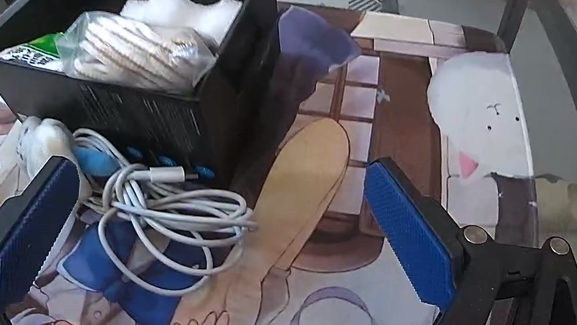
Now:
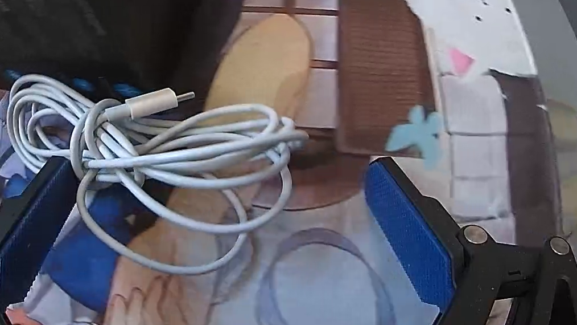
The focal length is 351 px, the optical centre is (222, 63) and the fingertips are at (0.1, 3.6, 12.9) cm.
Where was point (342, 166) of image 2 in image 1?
[361, 243]
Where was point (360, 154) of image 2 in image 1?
[376, 236]
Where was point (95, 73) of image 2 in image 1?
[182, 157]
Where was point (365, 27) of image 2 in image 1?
[393, 133]
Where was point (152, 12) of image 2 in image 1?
[231, 115]
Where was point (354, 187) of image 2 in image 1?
[369, 259]
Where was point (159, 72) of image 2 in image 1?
[230, 162]
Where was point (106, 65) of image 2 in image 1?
[194, 154]
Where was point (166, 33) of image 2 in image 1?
[238, 131]
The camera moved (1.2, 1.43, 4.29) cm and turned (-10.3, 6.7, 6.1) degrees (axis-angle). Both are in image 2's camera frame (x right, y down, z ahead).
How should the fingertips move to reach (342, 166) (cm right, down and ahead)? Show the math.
Same point in image 1: (361, 243)
Lens distortion: too large to triangulate
Estimated depth ≈ 12.0 cm
Right of the camera ≈ 4.4 cm
Down from the camera ≈ 3.8 cm
From the fingertips = (right, down, depth) − fingertips = (4.4, 3.8, 12.0) − (0.1, 3.6, 12.9) = (4.3, 0.2, -0.9) cm
Between the fingers? maybe
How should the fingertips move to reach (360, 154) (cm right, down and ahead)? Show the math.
Same point in image 1: (376, 236)
Lens distortion: too large to triangulate
Estimated depth ≈ 12.1 cm
Right of the camera ≈ 5.2 cm
Down from the camera ≈ 3.4 cm
From the fingertips = (right, down, depth) − fingertips = (5.2, 3.4, 12.1) − (0.1, 3.6, 12.9) = (5.1, -0.2, -0.8) cm
Between the fingers? no
